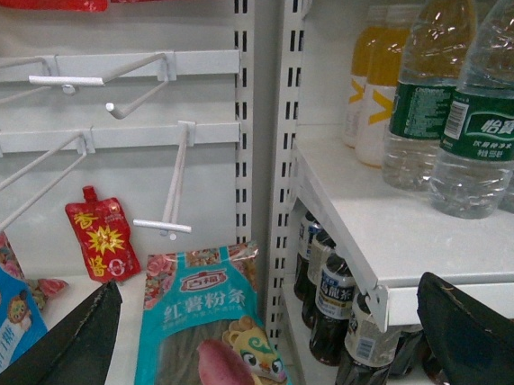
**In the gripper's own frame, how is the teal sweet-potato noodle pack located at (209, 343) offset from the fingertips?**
39 millimeters to the left, 299 millimeters down and 236 millimeters forward

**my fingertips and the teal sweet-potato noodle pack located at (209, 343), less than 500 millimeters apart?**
Yes

